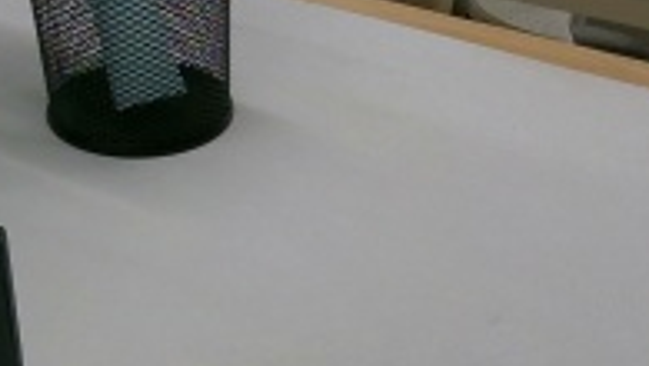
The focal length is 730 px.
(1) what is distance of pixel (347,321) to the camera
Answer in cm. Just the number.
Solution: 22.5
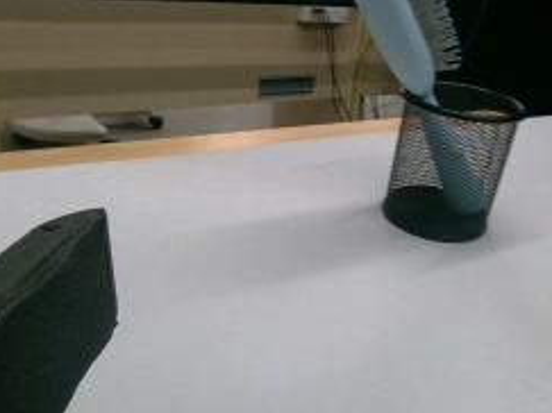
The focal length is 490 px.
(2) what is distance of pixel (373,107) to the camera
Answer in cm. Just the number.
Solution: 187.0
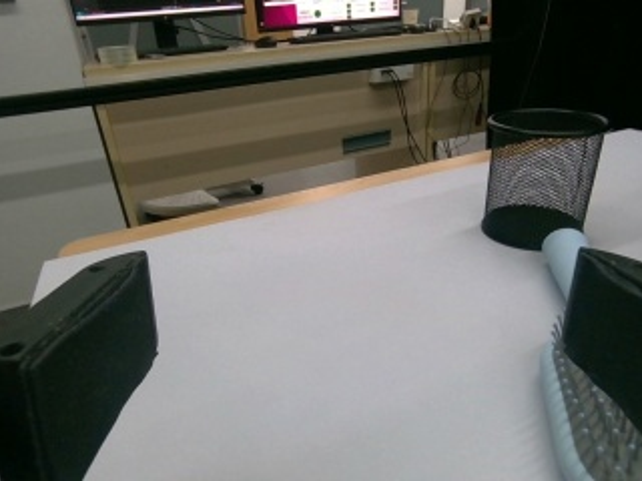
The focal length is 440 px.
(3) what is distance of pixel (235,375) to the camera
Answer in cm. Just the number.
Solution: 25.2
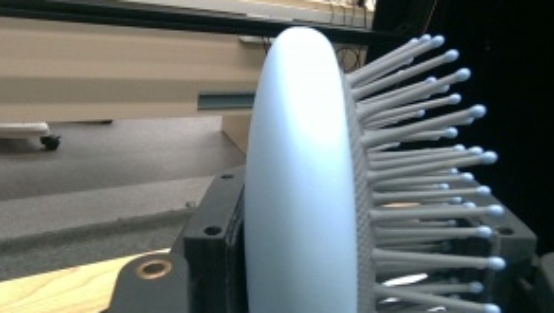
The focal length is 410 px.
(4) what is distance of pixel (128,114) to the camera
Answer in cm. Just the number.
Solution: 132.4
